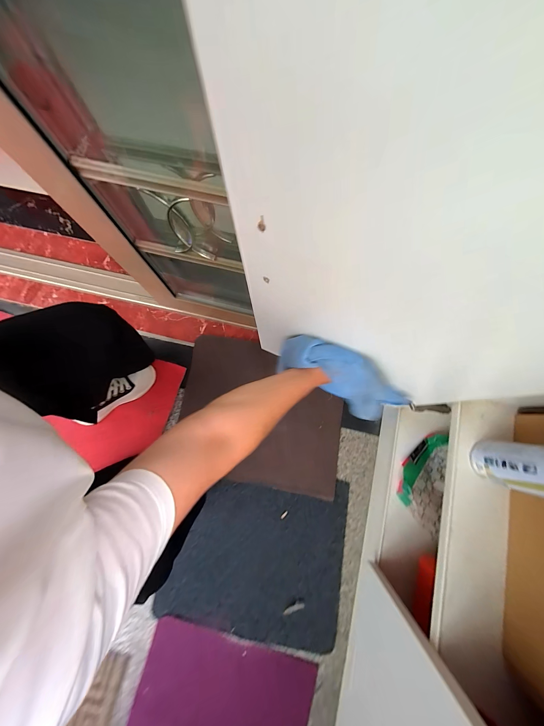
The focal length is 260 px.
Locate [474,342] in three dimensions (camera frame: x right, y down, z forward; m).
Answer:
(0.330, -0.034, 0.423)

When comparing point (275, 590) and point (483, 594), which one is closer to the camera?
point (483, 594)

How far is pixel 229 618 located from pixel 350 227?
91.1 centimetres

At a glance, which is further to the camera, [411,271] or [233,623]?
[233,623]

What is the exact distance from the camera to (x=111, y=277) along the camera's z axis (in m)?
0.845

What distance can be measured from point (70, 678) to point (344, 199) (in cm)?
47.8

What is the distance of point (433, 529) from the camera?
0.567 metres

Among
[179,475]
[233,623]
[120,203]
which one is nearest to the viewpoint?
[179,475]

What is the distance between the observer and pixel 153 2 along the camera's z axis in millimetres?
419

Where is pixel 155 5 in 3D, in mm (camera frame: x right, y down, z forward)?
(-190, -580, 423)

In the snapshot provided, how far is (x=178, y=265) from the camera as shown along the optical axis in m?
0.844

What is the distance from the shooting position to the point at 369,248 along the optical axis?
0.402 meters

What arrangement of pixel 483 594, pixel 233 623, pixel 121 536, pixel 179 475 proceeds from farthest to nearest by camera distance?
pixel 233 623, pixel 483 594, pixel 179 475, pixel 121 536

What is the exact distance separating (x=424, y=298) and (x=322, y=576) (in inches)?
27.91

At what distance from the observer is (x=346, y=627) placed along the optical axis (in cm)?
64.0

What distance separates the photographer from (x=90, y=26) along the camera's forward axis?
47.6 centimetres

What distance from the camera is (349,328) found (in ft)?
1.621

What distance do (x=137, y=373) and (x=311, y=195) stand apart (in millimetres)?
646

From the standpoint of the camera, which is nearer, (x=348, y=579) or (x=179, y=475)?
(x=179, y=475)

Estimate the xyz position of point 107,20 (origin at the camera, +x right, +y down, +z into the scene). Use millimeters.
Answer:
(-290, -605, 461)

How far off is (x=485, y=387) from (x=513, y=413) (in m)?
0.067

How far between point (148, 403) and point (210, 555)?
0.449 meters

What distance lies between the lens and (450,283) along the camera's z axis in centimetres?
40.7
